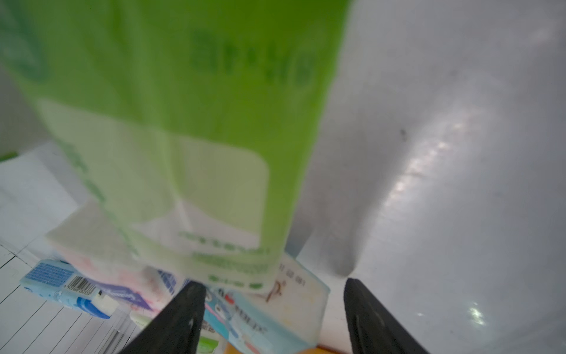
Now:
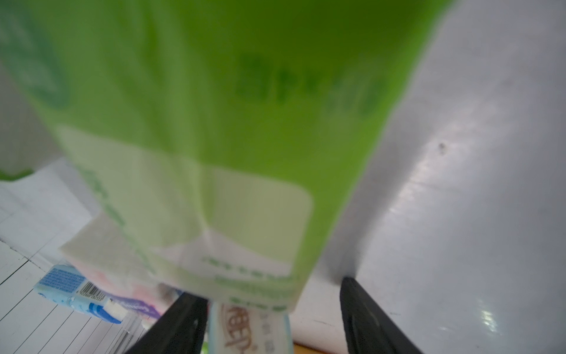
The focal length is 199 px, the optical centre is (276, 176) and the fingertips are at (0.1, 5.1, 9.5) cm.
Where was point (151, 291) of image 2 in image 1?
[137, 277]
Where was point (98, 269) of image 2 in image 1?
[83, 255]
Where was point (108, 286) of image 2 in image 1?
[94, 272]
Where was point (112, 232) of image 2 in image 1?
[98, 220]
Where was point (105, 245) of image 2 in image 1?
[89, 232]
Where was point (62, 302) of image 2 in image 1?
[50, 296]
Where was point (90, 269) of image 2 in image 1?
[75, 255]
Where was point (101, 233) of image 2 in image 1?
[87, 220]
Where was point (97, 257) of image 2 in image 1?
[82, 243]
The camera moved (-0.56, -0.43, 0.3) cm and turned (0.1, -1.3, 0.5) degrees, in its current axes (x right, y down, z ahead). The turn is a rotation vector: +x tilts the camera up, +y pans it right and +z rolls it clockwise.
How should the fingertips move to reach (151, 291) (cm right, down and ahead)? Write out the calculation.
Same point in image 1: (137, 277)
Lens distortion: small
Without the rotation = (137, 277) rotated by (-0.1, 1.3, -0.5) degrees = (144, 277)
Shift in y = 277 - 291 = -14 px
Pixels from centre = 277 - 176 = 101 px
Depth = (focal length * move down - pixels from centre * move ahead) / shift = (199 * (-0.43) - 101 * 0.3) / (-14) = (-85.57 - 30.3) / (-14) = -115.87 / (-14) = 8.3 cm
Right of the camera ~ -5.2 cm
Down from the camera ~ 4.5 cm
Offset = (right, down, depth) - fingertips = (-5.2, 4.5, 8.3) - (0.1, 5.1, 9.5) = (-5.3, -0.6, -1.2) cm
Between the fingers? no
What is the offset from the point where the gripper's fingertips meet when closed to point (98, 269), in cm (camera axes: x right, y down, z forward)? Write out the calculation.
Same point in image 1: (83, 255)
Lens distortion: small
Without the rotation = (83, 255) rotated by (-0.1, 1.3, -0.5) degrees = (92, 255)
Shift in y = 255 - 269 = -14 px
Pixels from centre = 255 - 176 = 79 px
Depth = (focal length * move down - pixels from centre * move ahead) / shift = (199 * (-0.43) - 79 * 0.3) / (-14) = (-85.57 - 23.7) / (-14) = -109.27 / (-14) = 7.8 cm
Right of the camera ~ -7.0 cm
Down from the camera ~ 3.4 cm
Offset = (right, down, depth) - fingertips = (-7.0, 3.4, 7.8) - (0.1, 5.1, 9.5) = (-7.1, -1.7, -1.7) cm
Between the fingers? no
